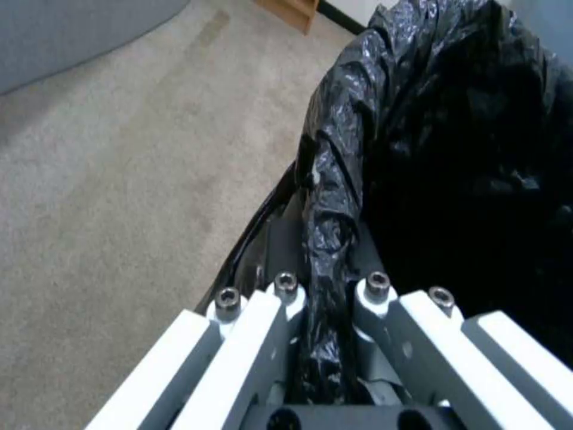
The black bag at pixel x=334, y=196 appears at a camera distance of 10.2 centimetres.
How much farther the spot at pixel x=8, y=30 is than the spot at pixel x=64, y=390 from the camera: 11.0 centimetres.
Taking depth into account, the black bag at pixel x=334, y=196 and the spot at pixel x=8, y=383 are 40.2 centimetres apart.
